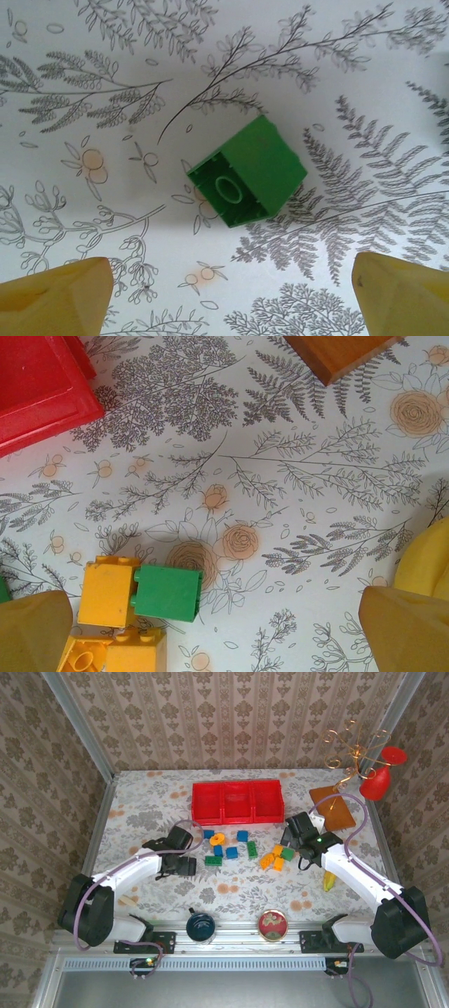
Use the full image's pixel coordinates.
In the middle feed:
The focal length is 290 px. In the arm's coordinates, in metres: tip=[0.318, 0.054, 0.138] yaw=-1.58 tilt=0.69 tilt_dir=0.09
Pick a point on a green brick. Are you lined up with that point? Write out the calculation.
Green brick: at (168, 592)
Going straight down, the gripper lands at: (229, 582)
Gap right in the picture ≈ -0.038 m
Gap up in the picture ≈ -0.004 m
Picture right, in the arm's axes = (cos(yaw), sin(yaw)) = (cos(-1.58), sin(-1.58)) = (-0.009, -1.000)
Picture up, in the arm's axes = (-sin(yaw), cos(yaw)) = (1.000, -0.009)
Move = gap right × picture right + gap up × picture up = -0.038 × (-0.009, -1.000) + (-0.004) × (1.000, -0.009) = (-0.004, 0.038) m
New position = tip + move = (0.318, 0.054) + (-0.004, 0.038) = (0.314, 0.092) m
Distance to move = √((-0.004)² + 0.038²) = 0.038 m
Lined up (within 0.02 m)? 0.038 ≥ 0.02, so no
